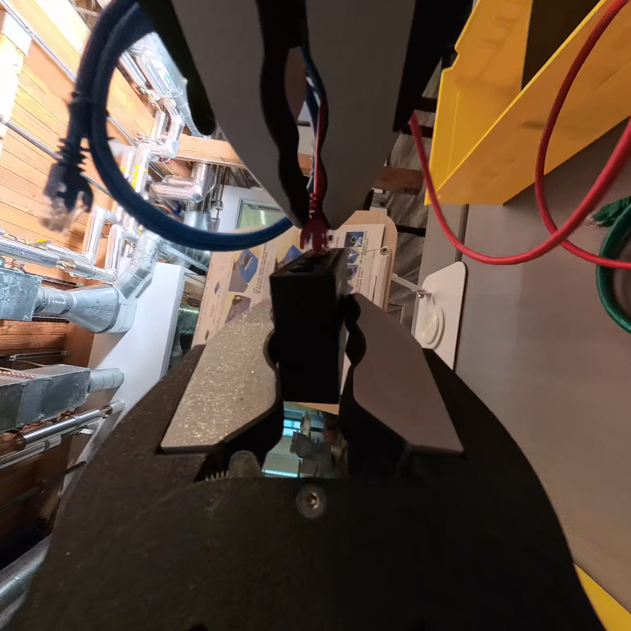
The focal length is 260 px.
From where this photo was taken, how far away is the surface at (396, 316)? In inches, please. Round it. Approximately 121 inches.
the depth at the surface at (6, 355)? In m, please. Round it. Depth: 2.18 metres.
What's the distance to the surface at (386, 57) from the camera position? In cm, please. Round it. I'd say 7 centimetres.
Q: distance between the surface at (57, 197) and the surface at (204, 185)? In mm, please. Straight line: 3568 millimetres.
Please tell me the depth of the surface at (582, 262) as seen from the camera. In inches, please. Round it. I'd estimate 10 inches.
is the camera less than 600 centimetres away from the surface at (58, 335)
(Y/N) Y
